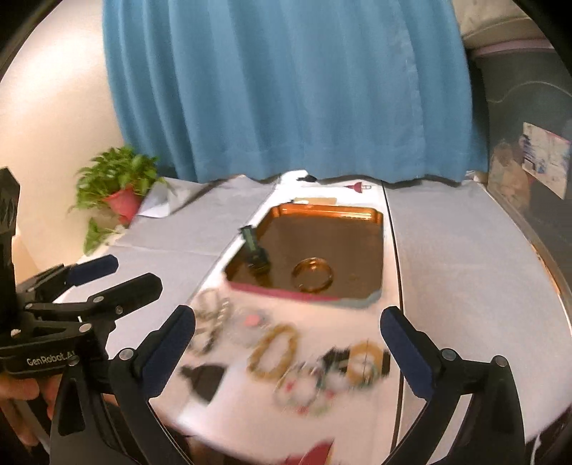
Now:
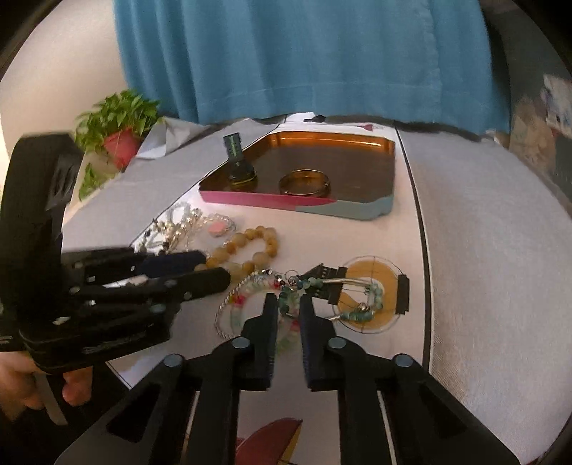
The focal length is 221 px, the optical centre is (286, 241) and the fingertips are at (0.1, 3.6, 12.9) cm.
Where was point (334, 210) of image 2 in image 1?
[338, 303]
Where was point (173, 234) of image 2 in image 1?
[214, 324]
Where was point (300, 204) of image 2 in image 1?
[312, 299]
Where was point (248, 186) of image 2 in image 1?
[264, 273]
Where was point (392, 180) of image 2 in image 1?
[381, 268]
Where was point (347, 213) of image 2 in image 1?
[347, 305]
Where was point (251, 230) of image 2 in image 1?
[278, 327]
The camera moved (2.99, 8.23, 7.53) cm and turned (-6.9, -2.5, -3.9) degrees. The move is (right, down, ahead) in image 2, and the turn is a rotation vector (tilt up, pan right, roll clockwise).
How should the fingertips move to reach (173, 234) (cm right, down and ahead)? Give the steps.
Match in image 1: (214, 324)
Lens distortion: too large to triangulate
Depth ≈ 22.0 cm
Right of the camera ≈ -12.4 cm
Down from the camera ≈ -0.8 cm
From the fingertips = (right, down, depth) - fingertips = (-12.4, -0.8, 22.0) - (0.1, 3.6, 12.9) = (-12.5, -4.4, 9.1) cm
If I closed now, would that point be between the fingertips? no
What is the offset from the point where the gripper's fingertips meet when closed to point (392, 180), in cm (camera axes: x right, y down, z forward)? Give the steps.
Match in image 1: (381, 268)
Lens distortion: too large to triangulate
Depth ≈ 23.4 cm
Right of the camera ≈ 12.6 cm
Down from the camera ≈ -7.3 cm
From the fingertips = (right, down, depth) - fingertips = (12.6, -7.3, 23.4) - (0.1, 3.6, 12.9) = (12.5, -10.9, 10.5) cm
If I closed now, would that point be between the fingertips? no
